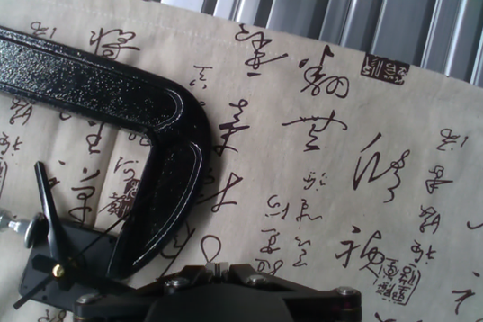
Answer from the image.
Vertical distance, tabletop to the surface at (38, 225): 0.02 metres
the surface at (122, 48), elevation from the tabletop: 0.00 metres
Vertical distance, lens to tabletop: 0.29 metres
